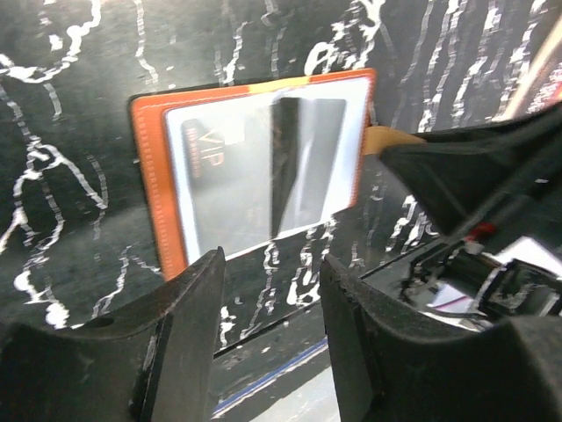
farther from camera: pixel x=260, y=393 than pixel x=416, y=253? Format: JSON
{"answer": false}

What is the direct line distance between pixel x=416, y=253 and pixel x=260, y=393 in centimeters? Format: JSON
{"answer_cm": 24.2}

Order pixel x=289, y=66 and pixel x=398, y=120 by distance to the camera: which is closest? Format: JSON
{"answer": "pixel x=289, y=66"}

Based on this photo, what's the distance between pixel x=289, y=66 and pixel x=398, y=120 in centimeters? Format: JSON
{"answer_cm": 12.4}

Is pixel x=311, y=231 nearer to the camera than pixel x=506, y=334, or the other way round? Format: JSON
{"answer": "pixel x=506, y=334"}

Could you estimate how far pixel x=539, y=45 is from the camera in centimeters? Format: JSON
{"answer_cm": 36.8}

